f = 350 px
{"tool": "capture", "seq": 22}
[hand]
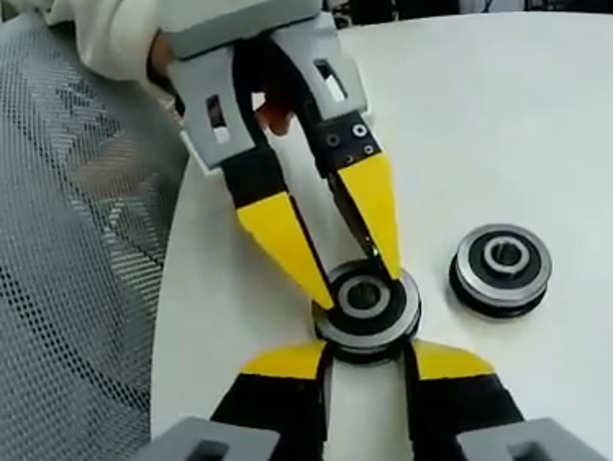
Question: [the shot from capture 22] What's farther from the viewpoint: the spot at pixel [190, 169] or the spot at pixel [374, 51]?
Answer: That's the spot at pixel [374, 51].

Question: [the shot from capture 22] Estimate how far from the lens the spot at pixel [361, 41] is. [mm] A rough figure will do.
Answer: It's 425 mm away.

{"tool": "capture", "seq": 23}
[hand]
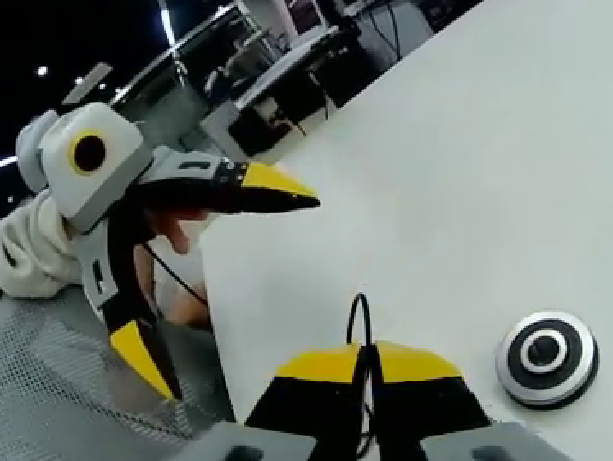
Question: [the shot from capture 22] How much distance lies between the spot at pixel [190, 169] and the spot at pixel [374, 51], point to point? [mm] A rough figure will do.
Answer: Straight line: 273 mm.

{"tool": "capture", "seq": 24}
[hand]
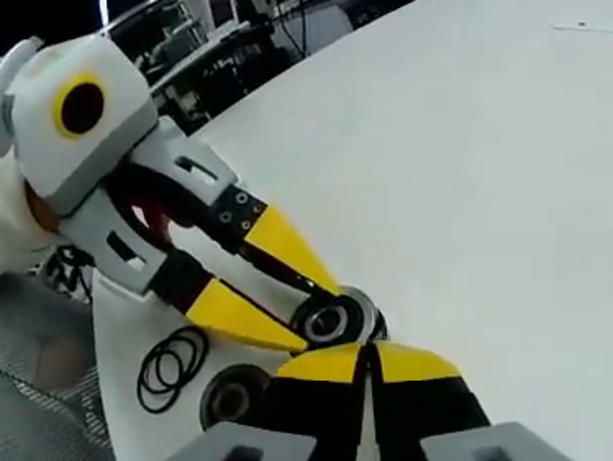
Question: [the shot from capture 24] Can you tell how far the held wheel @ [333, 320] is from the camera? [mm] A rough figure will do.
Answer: 141 mm or so.

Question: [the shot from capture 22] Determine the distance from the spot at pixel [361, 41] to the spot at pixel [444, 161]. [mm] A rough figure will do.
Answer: The distance is about 312 mm.

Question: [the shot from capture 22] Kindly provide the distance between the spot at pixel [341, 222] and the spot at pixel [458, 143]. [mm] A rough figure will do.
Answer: Somewhere around 101 mm.

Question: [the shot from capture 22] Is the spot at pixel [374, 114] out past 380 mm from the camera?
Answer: no

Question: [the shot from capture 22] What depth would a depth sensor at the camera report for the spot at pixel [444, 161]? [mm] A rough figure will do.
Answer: Estimated at 201 mm.

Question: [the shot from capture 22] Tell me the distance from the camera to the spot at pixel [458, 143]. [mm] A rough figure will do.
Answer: Approximately 211 mm.

